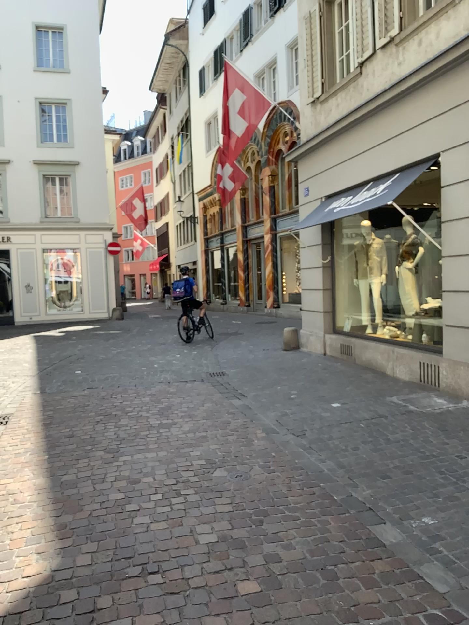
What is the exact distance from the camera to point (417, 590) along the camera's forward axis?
257cm

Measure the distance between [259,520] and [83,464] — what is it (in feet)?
5.86

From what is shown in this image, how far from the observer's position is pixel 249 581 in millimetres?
2645

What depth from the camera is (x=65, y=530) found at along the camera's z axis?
3225 millimetres

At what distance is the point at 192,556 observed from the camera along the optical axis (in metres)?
2.87

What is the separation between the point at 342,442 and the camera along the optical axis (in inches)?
187

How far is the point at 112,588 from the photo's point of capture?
261 centimetres

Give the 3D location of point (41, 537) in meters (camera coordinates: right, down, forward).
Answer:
(-1.17, 1.37, 3.16)

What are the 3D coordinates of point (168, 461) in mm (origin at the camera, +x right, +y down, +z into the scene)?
(-558, 1258, 4359)

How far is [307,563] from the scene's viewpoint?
9.19ft

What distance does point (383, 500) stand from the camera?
11.7 ft

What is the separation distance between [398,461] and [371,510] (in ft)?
2.99

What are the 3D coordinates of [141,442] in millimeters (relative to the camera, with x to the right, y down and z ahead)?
(-882, 1234, 4914)

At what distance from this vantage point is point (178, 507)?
11.4 feet

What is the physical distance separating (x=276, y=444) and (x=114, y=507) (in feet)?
5.68
